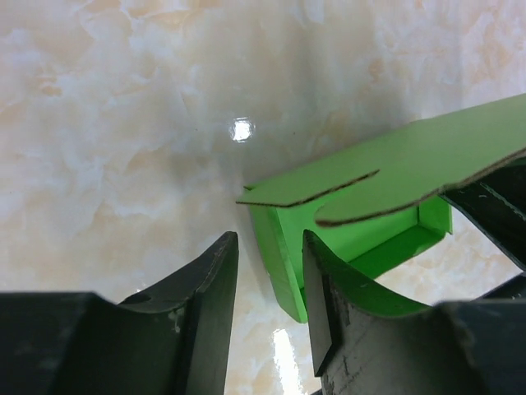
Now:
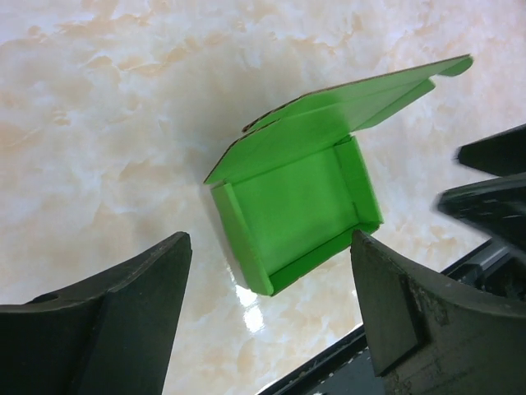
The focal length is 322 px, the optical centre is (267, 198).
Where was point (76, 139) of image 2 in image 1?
[71, 116]
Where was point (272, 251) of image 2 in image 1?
hidden
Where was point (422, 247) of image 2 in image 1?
[480, 259]
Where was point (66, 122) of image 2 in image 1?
[56, 91]
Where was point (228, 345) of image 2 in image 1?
[246, 366]
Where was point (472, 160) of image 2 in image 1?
moved
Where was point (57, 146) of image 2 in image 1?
[45, 124]
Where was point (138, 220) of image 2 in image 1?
[149, 224]
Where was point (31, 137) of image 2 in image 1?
[9, 110]
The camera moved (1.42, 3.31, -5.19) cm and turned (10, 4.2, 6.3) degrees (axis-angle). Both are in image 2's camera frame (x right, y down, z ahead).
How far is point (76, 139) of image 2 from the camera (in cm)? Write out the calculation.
In image 1: (71, 116)
Lens distortion: small
With the camera's turn undone = (71, 116) rotated by (-10, -4.2, -6.3) degrees = (37, 195)
Shift in y = 195 − 139 = 56 px
Pixels from centre = 195 − 198 = -3 px
Depth = (focal length × move down − pixels from centre × move ahead) / shift = (322 × 3.31 − (-3) × (-5.19)) / 56 = (1065.82 − 15.57) / 56 = 1050.25 / 56 = 18.8 cm
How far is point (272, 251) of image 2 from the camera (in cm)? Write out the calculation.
In image 1: hidden, so can't triangulate
Depth ≈ 24.7 cm
